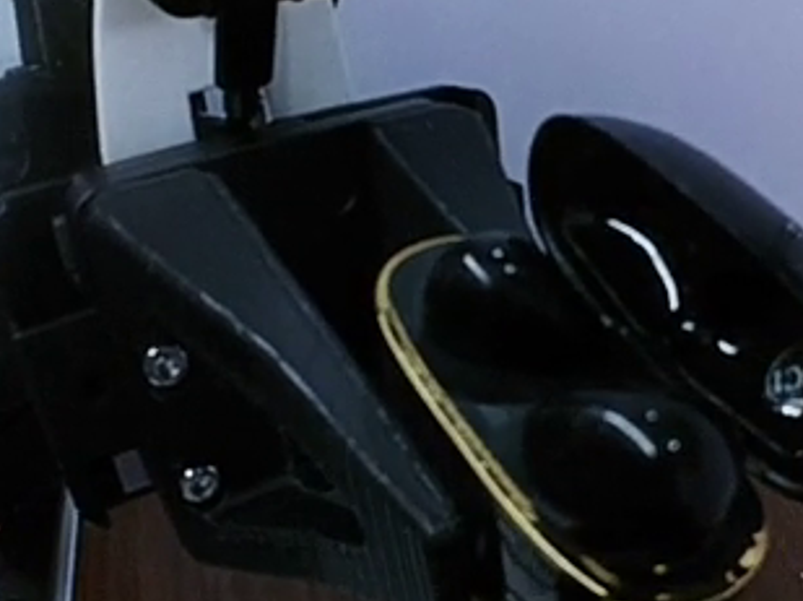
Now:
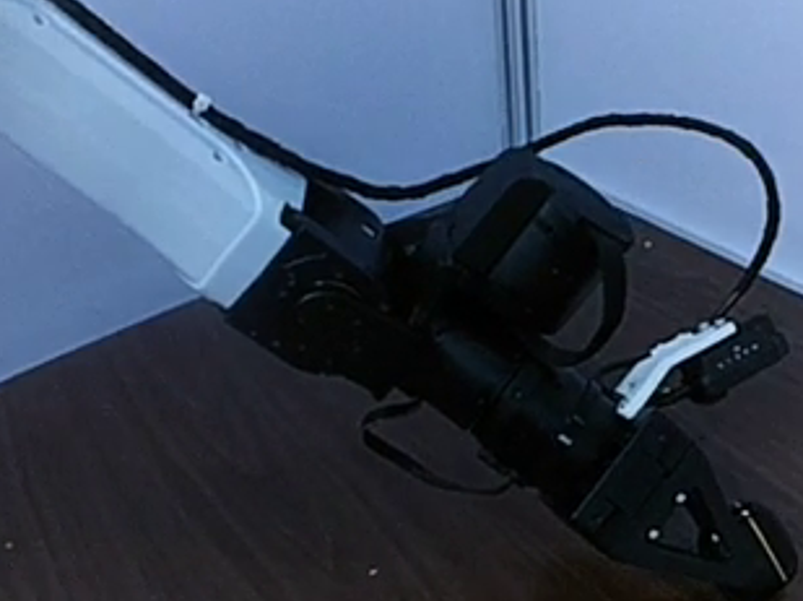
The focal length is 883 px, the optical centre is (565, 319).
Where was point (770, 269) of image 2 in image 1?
out of view
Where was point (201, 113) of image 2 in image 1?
moved
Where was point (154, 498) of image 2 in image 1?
hidden
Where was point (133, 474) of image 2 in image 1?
hidden
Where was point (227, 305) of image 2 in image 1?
moved
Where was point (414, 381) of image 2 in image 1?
moved
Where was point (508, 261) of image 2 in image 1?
moved
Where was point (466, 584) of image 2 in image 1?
out of view
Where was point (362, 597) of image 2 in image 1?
out of view
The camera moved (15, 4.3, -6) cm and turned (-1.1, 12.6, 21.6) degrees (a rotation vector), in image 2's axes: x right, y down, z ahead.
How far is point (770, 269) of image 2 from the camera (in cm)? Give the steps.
Match in image 1: out of view, so can't triangulate
Depth ≈ 74.4 cm
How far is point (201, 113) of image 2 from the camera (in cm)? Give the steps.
Match in image 1: it moved, so can't triangulate
Depth ≈ 33.4 cm
